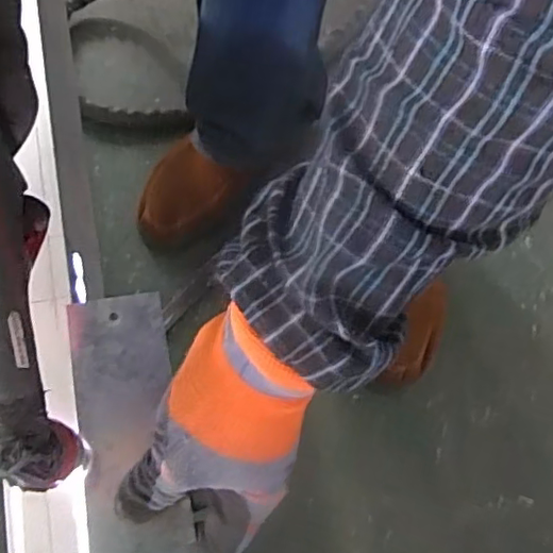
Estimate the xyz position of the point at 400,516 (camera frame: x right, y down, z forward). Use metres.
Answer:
(0.128, 0.249, 0.670)

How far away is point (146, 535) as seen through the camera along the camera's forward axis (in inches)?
13.57

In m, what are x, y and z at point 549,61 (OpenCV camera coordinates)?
(0.081, -0.064, 0.205)

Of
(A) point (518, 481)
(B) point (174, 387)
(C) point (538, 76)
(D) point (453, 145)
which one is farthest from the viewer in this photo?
(A) point (518, 481)

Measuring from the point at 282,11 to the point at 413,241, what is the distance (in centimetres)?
45.5

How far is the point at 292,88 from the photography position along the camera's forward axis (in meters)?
0.708

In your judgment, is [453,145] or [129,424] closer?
[453,145]

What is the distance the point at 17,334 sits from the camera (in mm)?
282

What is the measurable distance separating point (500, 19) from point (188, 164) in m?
0.593

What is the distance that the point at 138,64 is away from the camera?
889 mm

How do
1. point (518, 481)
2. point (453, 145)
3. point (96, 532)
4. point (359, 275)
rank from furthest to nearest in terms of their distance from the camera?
1. point (518, 481)
2. point (96, 532)
3. point (359, 275)
4. point (453, 145)

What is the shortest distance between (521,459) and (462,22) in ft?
1.966

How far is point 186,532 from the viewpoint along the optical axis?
347mm

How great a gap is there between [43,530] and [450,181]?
274 mm

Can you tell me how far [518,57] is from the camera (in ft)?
0.678

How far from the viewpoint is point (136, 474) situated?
0.335 metres

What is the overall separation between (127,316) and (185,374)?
0.313ft

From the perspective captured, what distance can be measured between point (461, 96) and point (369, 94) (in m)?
0.039

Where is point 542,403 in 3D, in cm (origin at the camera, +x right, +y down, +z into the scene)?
(29.2, 14.1, 73.2)

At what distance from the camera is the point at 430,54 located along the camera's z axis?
22.7 cm

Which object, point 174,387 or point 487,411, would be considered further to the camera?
point 487,411

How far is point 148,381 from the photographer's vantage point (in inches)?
14.96

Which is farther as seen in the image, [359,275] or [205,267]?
[205,267]
